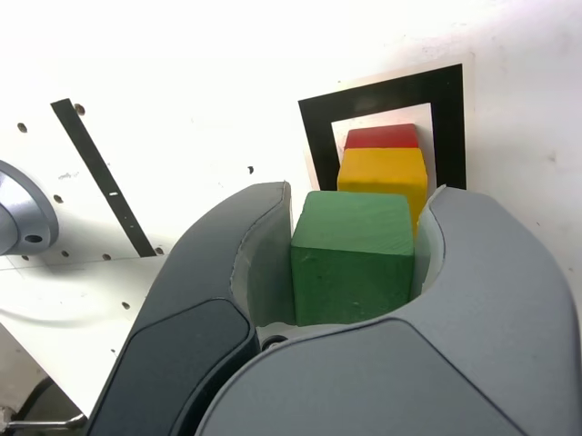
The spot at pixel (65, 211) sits 32.9 cm from the camera.
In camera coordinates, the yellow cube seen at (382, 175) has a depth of 16.6 cm.
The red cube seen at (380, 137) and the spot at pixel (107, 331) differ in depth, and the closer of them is the red cube seen at (380, 137).
